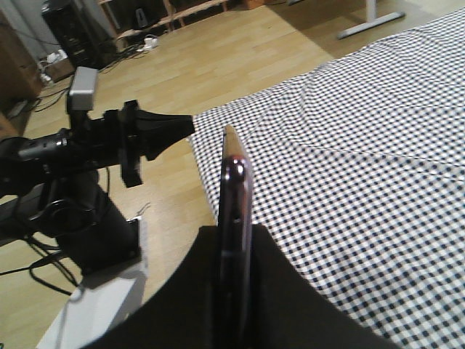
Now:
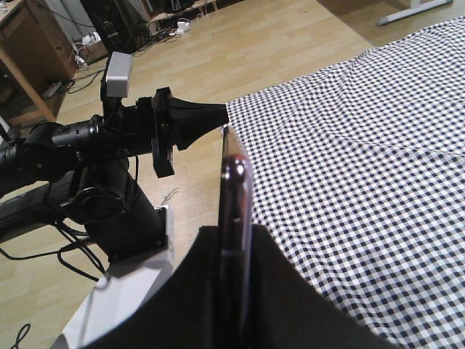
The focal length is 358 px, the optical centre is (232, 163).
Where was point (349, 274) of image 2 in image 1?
[316, 275]
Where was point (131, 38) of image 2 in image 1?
[98, 54]
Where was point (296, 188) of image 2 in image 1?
[264, 195]
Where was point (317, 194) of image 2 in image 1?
[283, 200]
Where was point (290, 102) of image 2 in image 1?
[255, 113]
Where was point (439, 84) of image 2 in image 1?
[392, 92]
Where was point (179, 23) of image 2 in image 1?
[146, 39]
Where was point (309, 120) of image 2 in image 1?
[274, 129]
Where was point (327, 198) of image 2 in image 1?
[293, 203]
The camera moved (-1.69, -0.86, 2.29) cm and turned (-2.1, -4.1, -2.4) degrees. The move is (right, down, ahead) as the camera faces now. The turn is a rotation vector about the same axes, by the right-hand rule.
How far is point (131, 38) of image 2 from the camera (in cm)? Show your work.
Same point in image 1: (98, 54)
Lens distortion: small
With the camera's turn undone = (98, 54) rotated by (2.1, 4.1, 2.4) degrees = (130, 37)
Disparity in x = 130 − 131 = -1 px, too small to triangulate
Estimated depth ≈ 331.0 cm
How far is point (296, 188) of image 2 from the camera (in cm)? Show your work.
Same point in image 1: (264, 195)
Lens distortion: small
With the camera's turn undone = (264, 195) rotated by (2.1, 4.1, 2.4) degrees = (289, 184)
Disparity in x = 289 − 296 = -7 px, too small to triangulate
Estimated depth ≈ 93.0 cm
